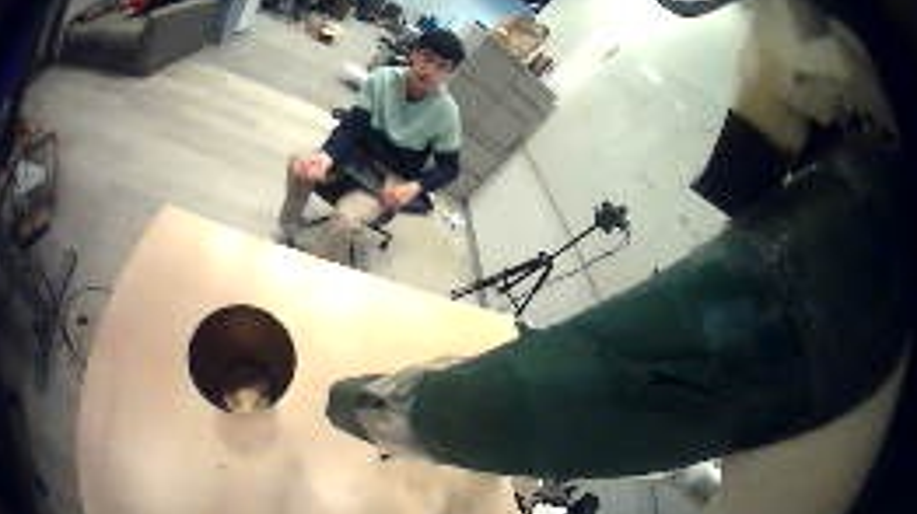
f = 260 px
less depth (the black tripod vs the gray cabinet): The black tripod.
